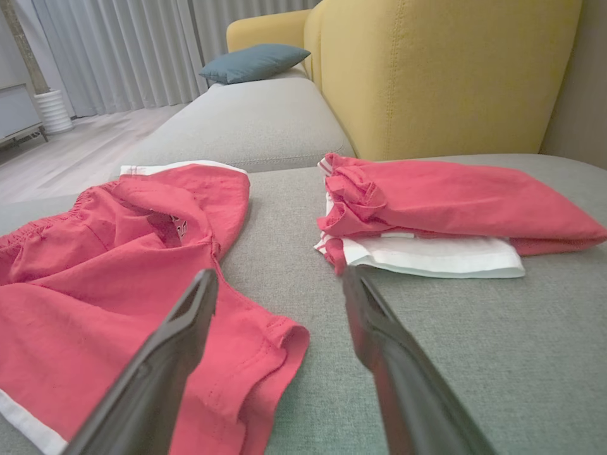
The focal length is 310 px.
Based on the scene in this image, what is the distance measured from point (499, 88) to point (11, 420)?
0.70 metres

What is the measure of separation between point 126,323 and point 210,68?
1.86 metres

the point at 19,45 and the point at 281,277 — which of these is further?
the point at 19,45

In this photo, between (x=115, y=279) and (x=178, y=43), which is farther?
(x=178, y=43)

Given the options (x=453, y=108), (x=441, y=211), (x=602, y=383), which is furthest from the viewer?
(x=453, y=108)

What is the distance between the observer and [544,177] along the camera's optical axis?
39.7 cm

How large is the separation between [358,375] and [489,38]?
1.792 feet

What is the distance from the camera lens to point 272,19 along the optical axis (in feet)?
8.45

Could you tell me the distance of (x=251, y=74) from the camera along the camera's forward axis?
5.216 feet

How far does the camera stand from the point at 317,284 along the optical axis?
9.28 inches

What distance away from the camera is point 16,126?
2326 mm

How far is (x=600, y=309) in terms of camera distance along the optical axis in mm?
210

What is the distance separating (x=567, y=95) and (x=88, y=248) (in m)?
0.73

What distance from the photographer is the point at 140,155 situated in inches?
27.17

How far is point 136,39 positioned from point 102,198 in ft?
12.73

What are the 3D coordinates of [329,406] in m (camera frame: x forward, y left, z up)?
(0.164, -0.015, -0.098)

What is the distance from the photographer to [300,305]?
0.22 metres

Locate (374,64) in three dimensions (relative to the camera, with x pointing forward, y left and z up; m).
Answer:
(0.570, -0.121, 0.281)

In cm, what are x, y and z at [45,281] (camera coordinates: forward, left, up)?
(21.4, 19.5, -4.0)

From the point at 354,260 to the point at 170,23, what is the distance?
3915 mm

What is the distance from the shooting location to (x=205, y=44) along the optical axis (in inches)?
132.27

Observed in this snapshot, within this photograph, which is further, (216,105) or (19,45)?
(19,45)

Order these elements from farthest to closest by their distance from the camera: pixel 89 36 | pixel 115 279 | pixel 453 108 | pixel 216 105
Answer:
pixel 89 36
pixel 216 105
pixel 453 108
pixel 115 279
